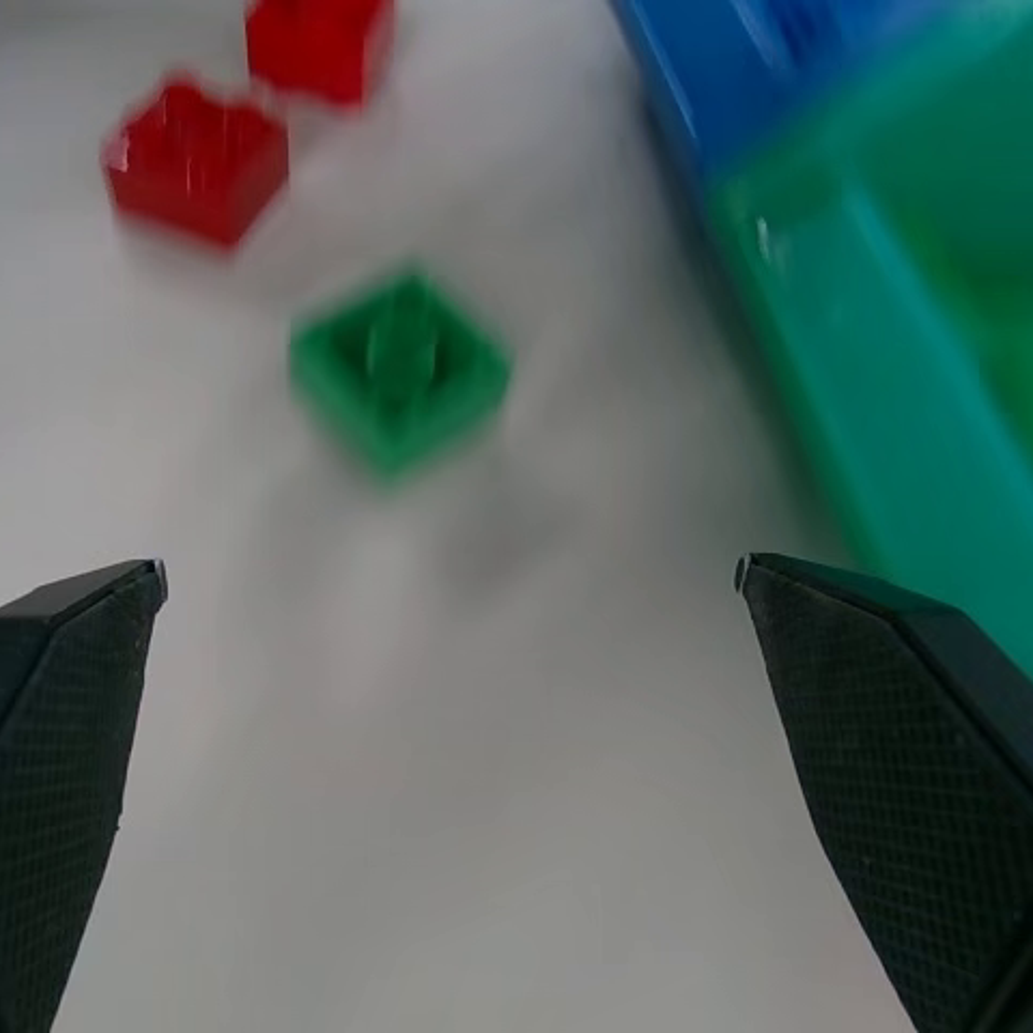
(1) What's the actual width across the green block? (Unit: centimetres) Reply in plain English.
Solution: 4.1cm or so.
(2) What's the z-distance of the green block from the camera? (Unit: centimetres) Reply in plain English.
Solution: 18.9cm, roughly.
